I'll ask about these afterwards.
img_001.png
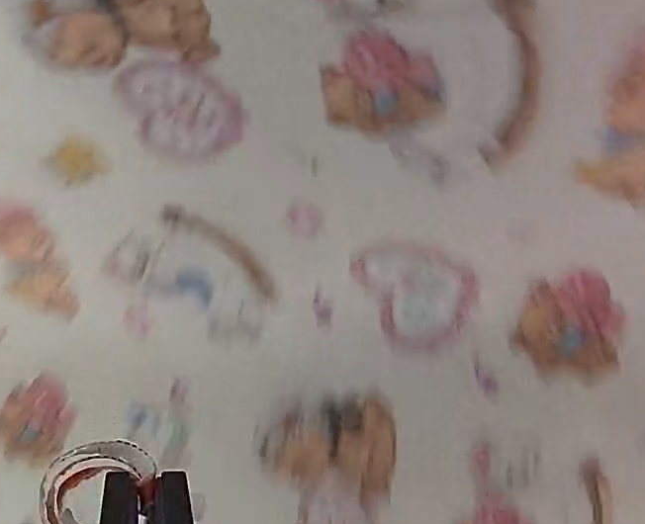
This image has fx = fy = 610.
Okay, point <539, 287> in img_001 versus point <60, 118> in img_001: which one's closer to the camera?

point <60, 118> in img_001

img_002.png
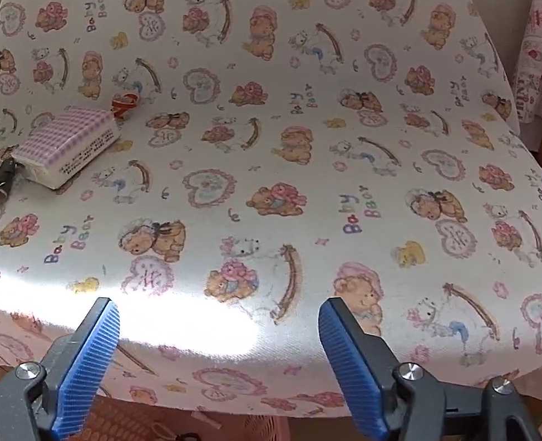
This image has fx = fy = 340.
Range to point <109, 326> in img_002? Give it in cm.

10.2

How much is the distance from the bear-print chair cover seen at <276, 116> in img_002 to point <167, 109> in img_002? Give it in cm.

9.7

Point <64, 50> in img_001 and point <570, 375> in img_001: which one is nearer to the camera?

point <64, 50> in img_001

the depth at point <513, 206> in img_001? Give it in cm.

13.3

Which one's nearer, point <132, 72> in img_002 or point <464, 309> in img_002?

point <464, 309> in img_002

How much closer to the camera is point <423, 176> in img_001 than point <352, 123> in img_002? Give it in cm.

12.8

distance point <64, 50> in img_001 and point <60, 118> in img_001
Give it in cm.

1.9

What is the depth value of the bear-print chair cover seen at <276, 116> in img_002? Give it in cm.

26.5

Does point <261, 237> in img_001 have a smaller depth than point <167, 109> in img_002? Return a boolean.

true

